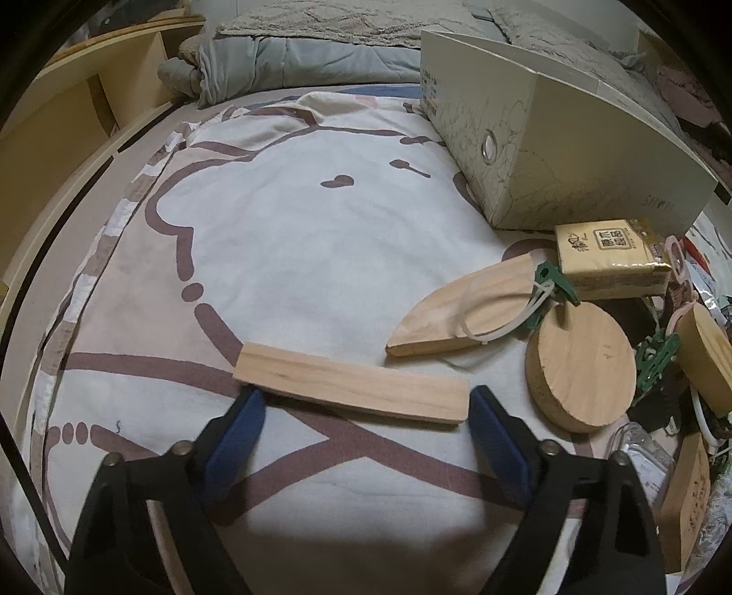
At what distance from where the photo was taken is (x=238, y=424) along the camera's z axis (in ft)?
0.278

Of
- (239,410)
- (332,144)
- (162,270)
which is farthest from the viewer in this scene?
(332,144)

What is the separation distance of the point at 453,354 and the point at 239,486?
4.23 inches

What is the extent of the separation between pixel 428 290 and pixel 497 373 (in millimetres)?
54

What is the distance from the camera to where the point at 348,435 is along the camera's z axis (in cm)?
10.2

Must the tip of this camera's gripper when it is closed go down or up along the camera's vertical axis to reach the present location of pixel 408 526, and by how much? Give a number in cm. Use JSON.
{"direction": "down", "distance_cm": 4.4}

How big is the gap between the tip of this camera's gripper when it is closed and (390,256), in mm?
72

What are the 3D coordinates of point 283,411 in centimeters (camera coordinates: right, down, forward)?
(-3.2, 3.9, 10.6)

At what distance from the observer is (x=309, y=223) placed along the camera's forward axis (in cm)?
17.0

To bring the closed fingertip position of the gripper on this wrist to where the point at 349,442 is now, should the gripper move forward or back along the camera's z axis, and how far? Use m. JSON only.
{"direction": "back", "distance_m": 0.030}

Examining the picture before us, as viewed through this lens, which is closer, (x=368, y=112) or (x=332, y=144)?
(x=332, y=144)

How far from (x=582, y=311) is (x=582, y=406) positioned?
0.165 ft

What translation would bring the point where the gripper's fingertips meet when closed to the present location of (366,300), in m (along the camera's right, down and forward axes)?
(0.002, -0.041, 0.008)

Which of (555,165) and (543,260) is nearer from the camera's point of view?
(555,165)

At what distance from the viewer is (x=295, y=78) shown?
43.3 centimetres

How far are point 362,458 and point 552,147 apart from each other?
18.6 cm

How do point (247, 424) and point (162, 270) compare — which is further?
point (162, 270)

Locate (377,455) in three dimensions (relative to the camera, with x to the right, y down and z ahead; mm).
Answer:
(5, 54, 98)

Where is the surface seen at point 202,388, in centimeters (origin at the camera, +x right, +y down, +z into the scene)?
(-7.1, 3.3, 10.7)

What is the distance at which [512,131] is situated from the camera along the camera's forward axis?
118 millimetres

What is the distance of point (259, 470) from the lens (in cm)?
9.1

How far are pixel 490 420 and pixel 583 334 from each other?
0.071 metres

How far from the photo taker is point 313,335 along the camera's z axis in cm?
12.7

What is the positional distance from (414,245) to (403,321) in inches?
2.42

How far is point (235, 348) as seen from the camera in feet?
0.394

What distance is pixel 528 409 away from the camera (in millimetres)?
106

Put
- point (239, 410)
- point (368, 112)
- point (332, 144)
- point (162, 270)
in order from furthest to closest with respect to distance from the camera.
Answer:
point (368, 112)
point (332, 144)
point (162, 270)
point (239, 410)
